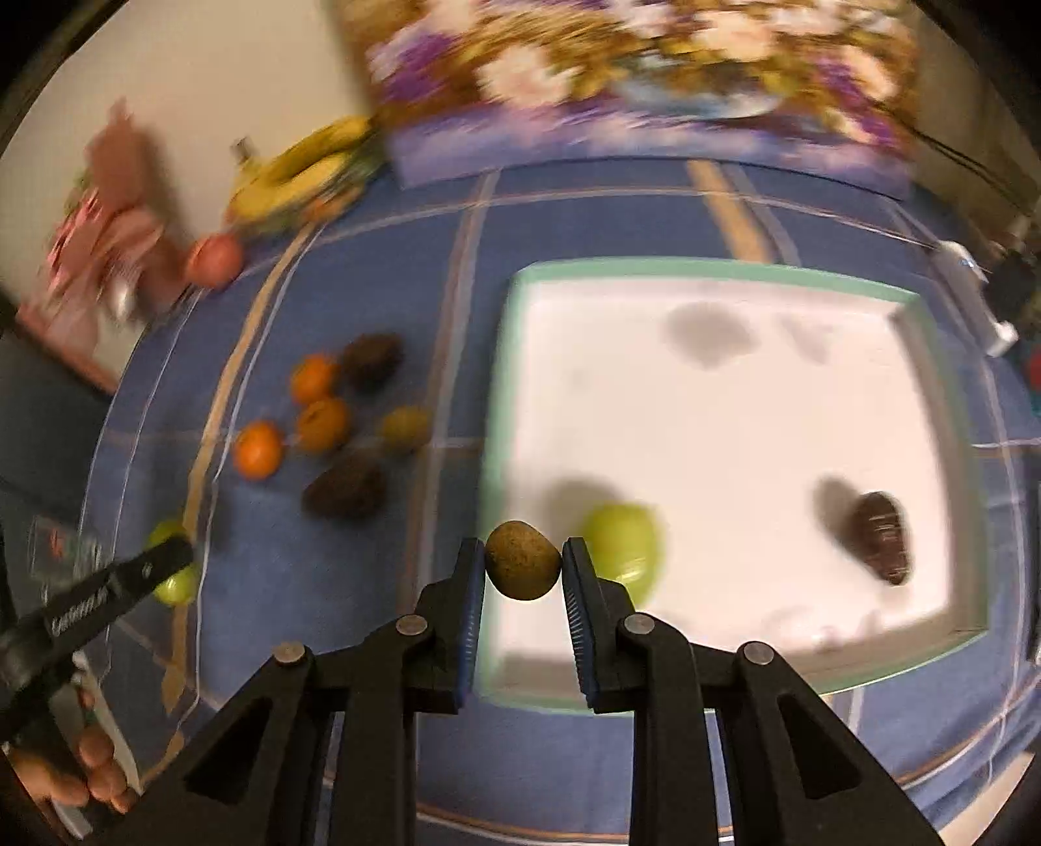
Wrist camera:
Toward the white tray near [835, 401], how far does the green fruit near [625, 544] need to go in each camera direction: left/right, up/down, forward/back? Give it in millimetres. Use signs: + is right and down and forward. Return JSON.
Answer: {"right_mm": 147, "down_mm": -66, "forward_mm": 30}
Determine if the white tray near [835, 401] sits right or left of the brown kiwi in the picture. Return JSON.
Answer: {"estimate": "right"}
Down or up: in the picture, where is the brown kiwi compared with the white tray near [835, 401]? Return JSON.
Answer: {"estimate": "down"}
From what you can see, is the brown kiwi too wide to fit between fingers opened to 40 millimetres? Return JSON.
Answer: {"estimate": false}
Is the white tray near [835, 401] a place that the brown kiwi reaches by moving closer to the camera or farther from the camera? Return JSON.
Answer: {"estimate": "farther"}
